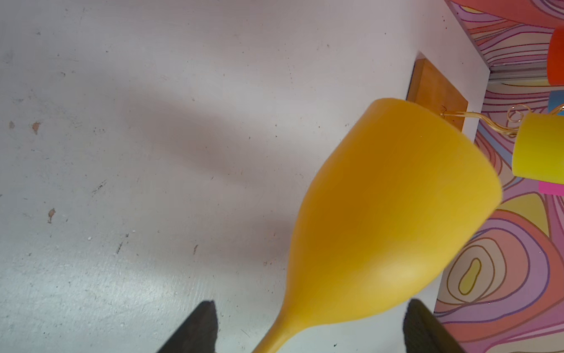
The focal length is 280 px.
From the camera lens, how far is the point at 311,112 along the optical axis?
367 mm

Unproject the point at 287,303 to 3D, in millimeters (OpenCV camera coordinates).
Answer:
(4, 59, 144)

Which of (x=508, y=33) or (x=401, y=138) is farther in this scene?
(x=508, y=33)

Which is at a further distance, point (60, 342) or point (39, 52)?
point (60, 342)

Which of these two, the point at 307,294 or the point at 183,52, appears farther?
the point at 183,52

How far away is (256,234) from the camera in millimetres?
352

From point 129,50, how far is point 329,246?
23.0cm

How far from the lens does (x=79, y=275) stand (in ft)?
0.842

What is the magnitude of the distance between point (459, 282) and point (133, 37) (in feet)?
2.767

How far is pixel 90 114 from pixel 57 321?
161mm

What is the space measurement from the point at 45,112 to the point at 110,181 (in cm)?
6.5

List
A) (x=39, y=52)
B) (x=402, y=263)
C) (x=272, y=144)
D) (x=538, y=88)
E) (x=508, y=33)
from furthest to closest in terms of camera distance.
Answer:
1. (x=538, y=88)
2. (x=508, y=33)
3. (x=272, y=144)
4. (x=39, y=52)
5. (x=402, y=263)

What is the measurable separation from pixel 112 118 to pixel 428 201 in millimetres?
249

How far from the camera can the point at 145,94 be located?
0.844 feet

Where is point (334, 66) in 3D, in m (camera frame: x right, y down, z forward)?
(0.075, -0.142, 0.377)

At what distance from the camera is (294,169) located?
367 millimetres

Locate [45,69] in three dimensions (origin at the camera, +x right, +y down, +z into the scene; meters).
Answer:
(-0.173, -0.074, 0.219)

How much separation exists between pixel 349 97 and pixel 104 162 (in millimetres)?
308

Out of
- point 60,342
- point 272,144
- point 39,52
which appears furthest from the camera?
point 272,144

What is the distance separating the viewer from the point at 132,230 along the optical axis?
273mm

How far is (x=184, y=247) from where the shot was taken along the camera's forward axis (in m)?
0.302

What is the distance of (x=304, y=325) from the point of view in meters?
0.141

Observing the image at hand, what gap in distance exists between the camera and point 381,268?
121 mm
